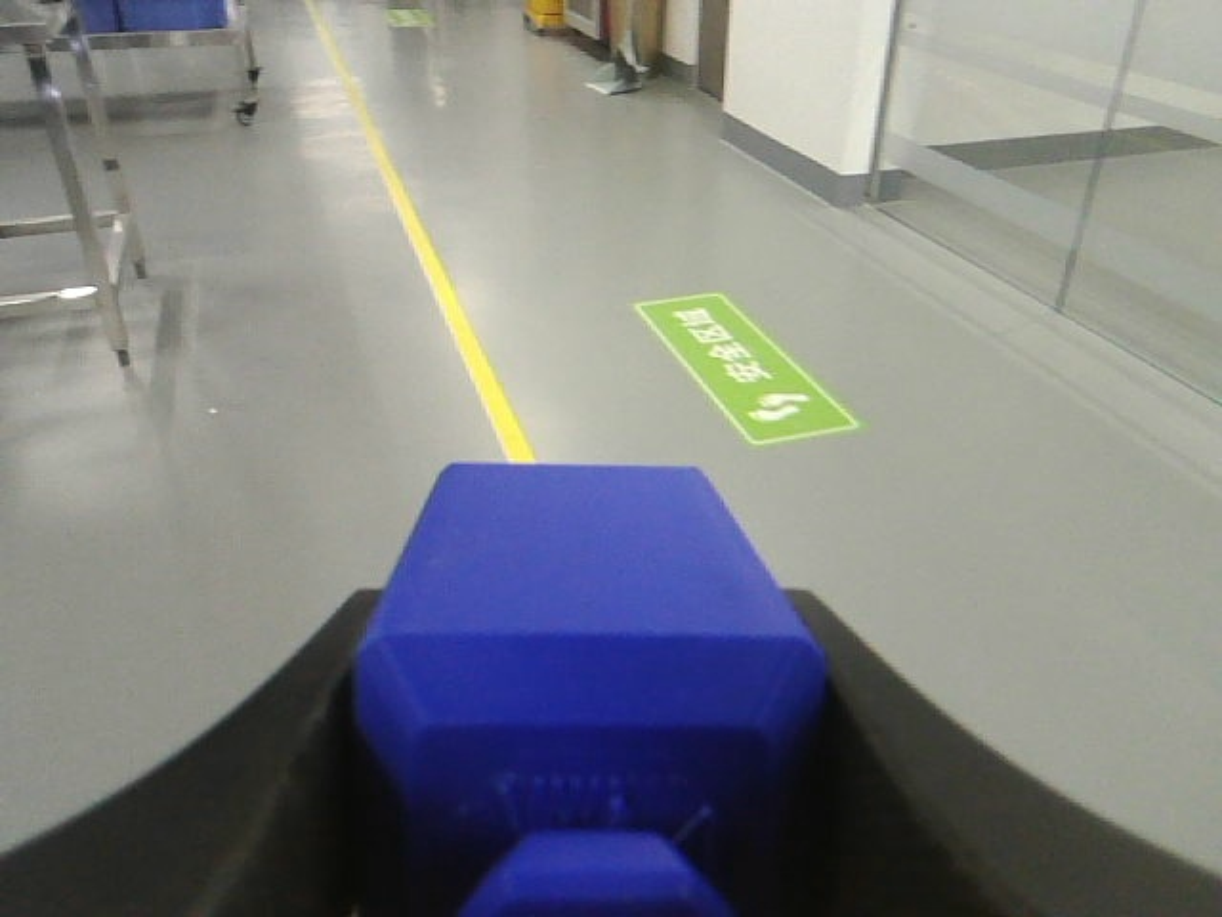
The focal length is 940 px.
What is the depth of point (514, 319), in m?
2.46
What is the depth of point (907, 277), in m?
2.72
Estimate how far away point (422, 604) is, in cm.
10.1
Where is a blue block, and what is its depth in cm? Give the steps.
Position in the image: (587, 658)
Endpoints: (358, 688), (821, 688)
Size in the image = 821 − 358 = 463 px
Real size ≈ 4.7 cm
Depth = focal length × real size / size in the image = 940 × 4.7 / 463 = 9.5 cm
